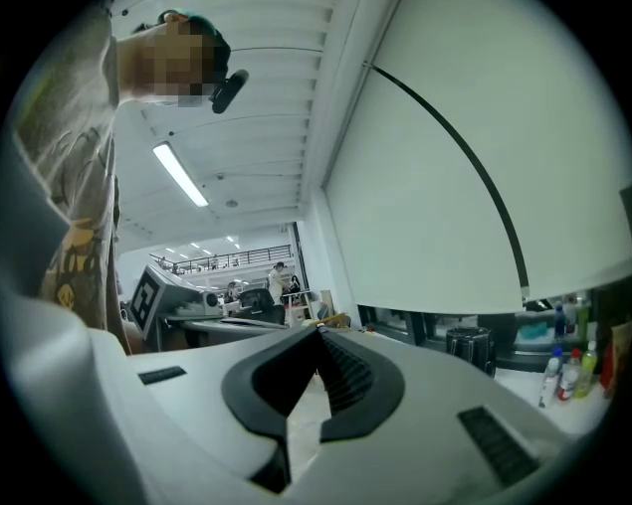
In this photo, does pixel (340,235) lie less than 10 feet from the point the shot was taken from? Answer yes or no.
yes
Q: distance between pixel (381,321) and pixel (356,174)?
about 5.7 feet
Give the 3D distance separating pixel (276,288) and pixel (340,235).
about 7.1 feet
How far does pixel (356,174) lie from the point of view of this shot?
about 4.3 feet
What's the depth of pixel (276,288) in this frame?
about 11.0 feet
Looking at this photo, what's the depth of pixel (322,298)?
about 8.4 feet
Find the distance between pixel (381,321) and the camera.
about 5.7 feet
